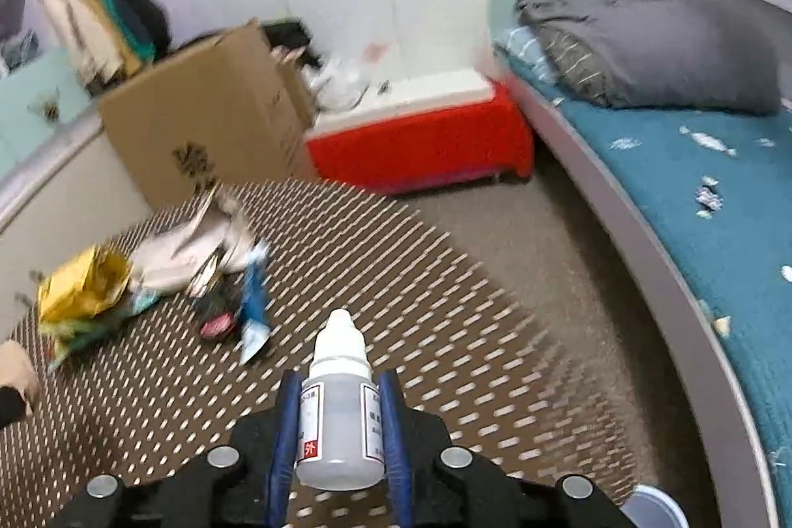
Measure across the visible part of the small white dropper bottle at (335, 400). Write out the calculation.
True size ≈ 2.2 cm
Endpoints: (301, 402), (379, 398)
Apparent size = √((379 − 301)² + (402 − 398)²) = 78 px
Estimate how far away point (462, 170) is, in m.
1.39
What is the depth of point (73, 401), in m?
0.27
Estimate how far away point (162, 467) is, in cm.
20.2
